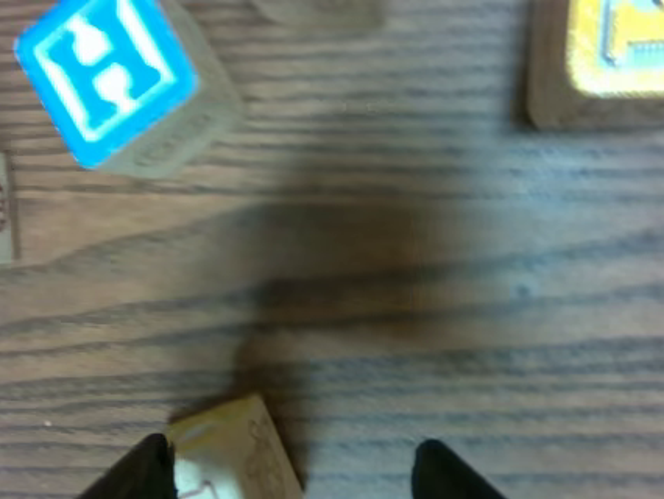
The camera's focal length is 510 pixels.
Is the blue-edged cube located at (x=120, y=64) to the gripper's left or to its right? Tell me briefly.
Answer: The blue-edged cube located at (x=120, y=64)? left.
What's the remaining forward stroke to the blue-edged cube located at (x=120, y=64) in metres? A rough figure will do. Tell me briefly.
Answer: It's 0.03m.
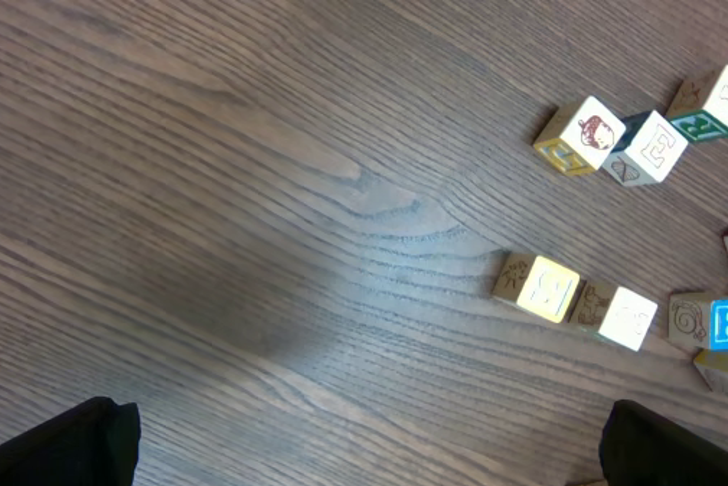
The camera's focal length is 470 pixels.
Is the yellow cube located at (x=538, y=286) to the gripper's left or to its right? Tell me briefly.
Answer: The yellow cube located at (x=538, y=286)? right.
What's the remaining forward stroke to the yellow cube located at (x=538, y=286) in metres? A rough figure will do. Tell me briefly.
Answer: It's 0.16m.
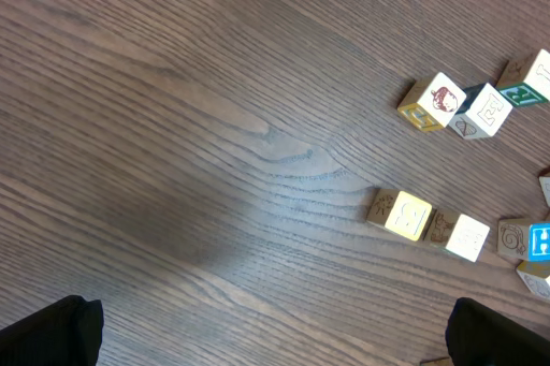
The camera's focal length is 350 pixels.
Is the yellow cube located at (x=400, y=213) to the gripper's left or to its right? Tell me briefly.
Answer: The yellow cube located at (x=400, y=213)? right.
What's the remaining forward stroke to the yellow cube located at (x=400, y=213) in metres? A rough figure will do. Tell me briefly.
Answer: It's 0.16m.
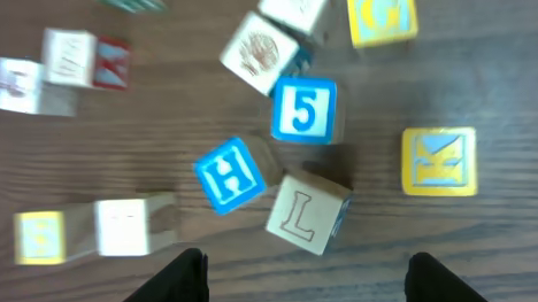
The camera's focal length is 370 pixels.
Is the yellow cube located at (x=438, y=148) to the gripper's left or to its right? Tell me briefly.
Answer: The yellow cube located at (x=438, y=148)? right.
What's the remaining forward stroke to the yellow cube located at (x=438, y=148) in metres? A rough figure will do. Tell me briefly.
Answer: It's 0.07m.
